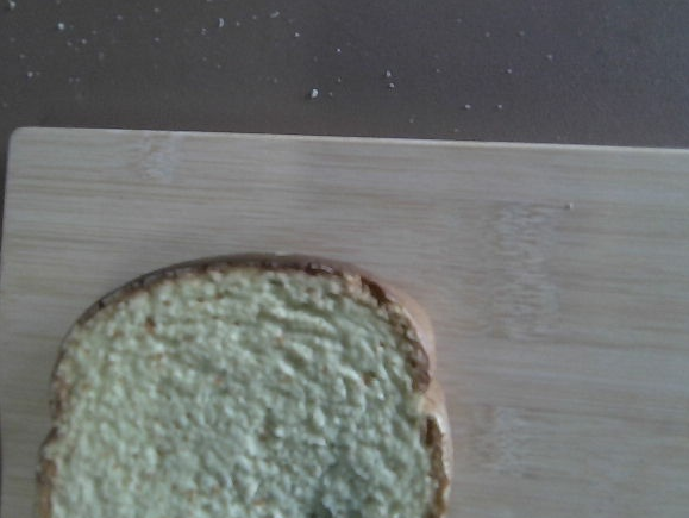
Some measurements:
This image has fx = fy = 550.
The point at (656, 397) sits 5.5 inches from the camera.
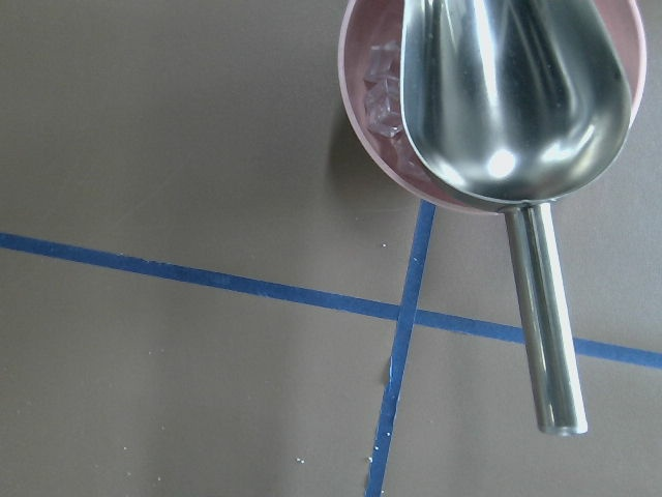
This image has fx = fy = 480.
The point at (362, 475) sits 12.1 inches from the camera.
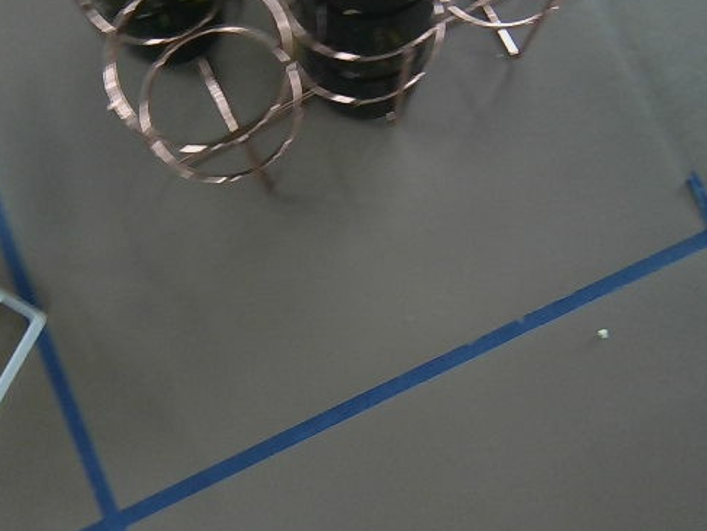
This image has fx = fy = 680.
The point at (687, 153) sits 17.0 inches from the camera.
